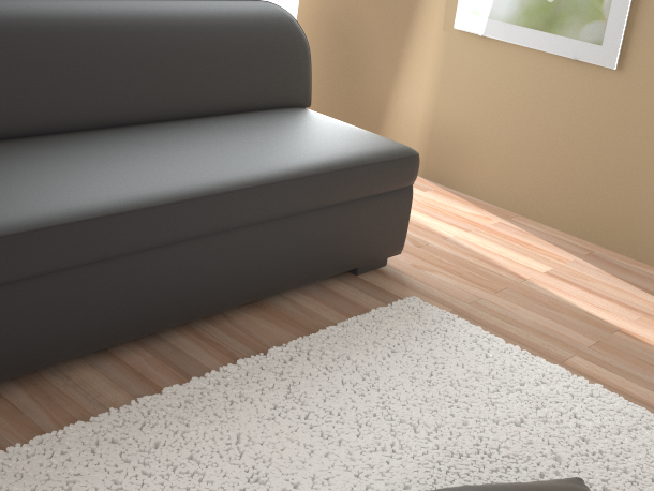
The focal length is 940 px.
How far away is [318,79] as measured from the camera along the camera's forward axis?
4.92m

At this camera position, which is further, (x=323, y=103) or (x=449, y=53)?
(x=323, y=103)

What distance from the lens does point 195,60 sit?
3.22m

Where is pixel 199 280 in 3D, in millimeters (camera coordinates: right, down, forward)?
(-363, 97, 2718)

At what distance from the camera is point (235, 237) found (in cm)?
277

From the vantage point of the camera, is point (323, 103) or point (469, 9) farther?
point (323, 103)

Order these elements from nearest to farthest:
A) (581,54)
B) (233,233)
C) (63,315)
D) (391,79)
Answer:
(63,315) < (233,233) < (581,54) < (391,79)

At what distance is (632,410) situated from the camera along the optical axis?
2688mm

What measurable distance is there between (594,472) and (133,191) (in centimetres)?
136

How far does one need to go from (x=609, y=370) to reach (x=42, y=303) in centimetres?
171

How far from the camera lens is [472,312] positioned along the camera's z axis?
10.6ft

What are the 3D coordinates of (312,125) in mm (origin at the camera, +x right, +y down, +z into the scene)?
(-52, -427, 3341)

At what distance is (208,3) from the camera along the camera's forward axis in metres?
3.36

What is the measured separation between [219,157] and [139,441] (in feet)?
3.12

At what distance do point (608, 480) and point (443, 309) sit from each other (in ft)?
3.20

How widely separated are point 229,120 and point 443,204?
1.35 metres

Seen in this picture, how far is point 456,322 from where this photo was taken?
3055 mm

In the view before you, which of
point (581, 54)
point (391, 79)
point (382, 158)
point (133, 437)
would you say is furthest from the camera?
point (391, 79)

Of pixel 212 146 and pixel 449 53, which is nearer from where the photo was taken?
pixel 212 146

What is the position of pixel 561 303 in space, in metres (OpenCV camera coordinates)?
(0.84, 0.21, 3.40)

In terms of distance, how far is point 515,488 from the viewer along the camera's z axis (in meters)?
1.98

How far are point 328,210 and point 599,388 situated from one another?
0.99 m

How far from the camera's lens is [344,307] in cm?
312
